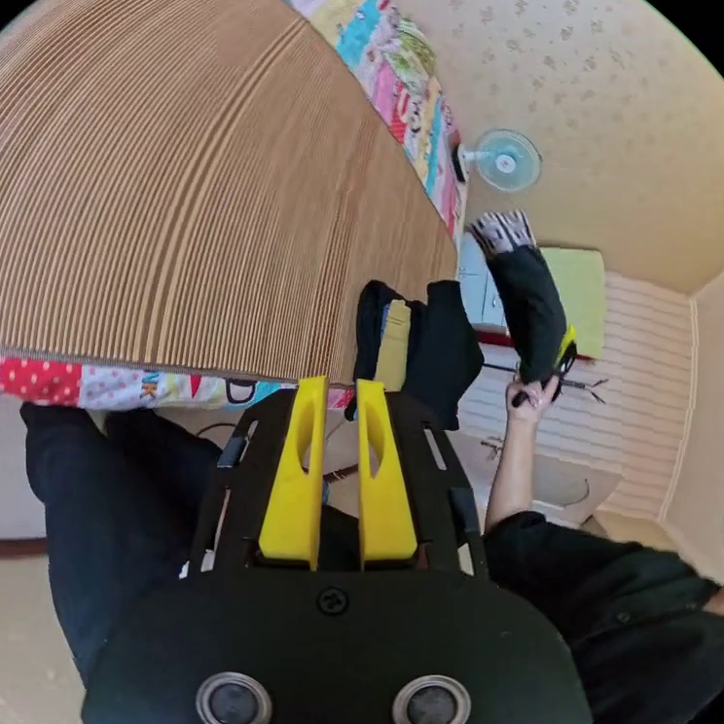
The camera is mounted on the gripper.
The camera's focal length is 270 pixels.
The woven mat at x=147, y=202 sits 9.4 inches from the camera.
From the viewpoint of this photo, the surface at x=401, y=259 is 33.9 inches away.
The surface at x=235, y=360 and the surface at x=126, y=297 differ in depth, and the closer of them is the surface at x=126, y=297.
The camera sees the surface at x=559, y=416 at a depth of 84.9 inches.
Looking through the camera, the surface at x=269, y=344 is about 17.9 inches away.
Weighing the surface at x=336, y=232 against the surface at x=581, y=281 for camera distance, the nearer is the surface at x=336, y=232.
